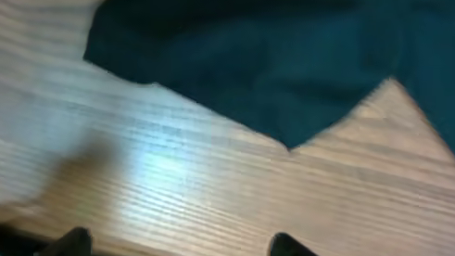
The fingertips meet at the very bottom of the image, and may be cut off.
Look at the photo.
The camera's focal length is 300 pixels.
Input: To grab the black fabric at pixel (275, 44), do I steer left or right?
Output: right
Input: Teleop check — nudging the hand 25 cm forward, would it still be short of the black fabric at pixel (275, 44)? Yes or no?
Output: no
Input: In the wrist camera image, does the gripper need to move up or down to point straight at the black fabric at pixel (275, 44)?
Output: up
